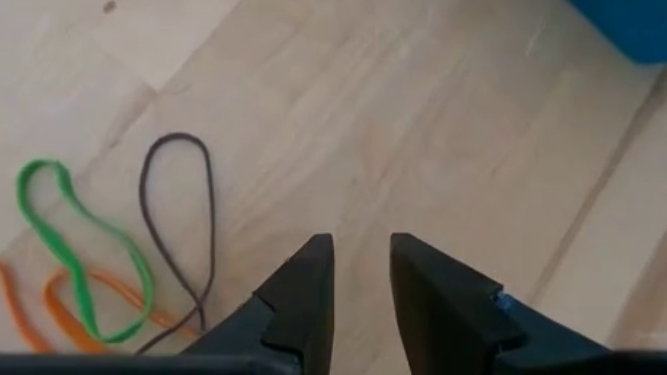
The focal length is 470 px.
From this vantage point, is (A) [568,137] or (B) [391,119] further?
(A) [568,137]

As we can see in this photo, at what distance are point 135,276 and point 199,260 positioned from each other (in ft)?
0.082

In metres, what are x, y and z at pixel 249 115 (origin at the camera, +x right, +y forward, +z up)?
(-0.036, 0.198, 0.031)

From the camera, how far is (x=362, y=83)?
0.212 m

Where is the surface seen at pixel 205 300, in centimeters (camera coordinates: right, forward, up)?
(-5.2, 18.8, -4.5)

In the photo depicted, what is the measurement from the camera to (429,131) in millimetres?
218

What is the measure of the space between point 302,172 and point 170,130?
0.188 feet

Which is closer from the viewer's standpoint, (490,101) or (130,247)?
(130,247)

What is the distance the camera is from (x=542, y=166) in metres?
0.232

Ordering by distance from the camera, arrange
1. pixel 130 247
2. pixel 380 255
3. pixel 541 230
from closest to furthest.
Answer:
pixel 130 247, pixel 380 255, pixel 541 230

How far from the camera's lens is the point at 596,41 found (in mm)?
246

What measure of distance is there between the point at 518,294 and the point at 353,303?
0.080 meters

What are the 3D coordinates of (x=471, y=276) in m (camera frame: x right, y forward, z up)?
(0.024, 0.083, -0.016)

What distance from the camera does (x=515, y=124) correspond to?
0.230 meters

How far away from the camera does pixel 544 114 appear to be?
0.770 ft

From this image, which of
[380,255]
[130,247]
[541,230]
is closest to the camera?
[130,247]

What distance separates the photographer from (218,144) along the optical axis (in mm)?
194

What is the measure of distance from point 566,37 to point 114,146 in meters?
0.222

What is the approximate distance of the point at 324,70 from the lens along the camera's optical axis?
0.208m

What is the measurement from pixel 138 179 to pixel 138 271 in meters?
0.036

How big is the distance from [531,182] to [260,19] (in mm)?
148

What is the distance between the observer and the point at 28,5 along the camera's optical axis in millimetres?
179

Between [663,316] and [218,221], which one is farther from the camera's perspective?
[663,316]
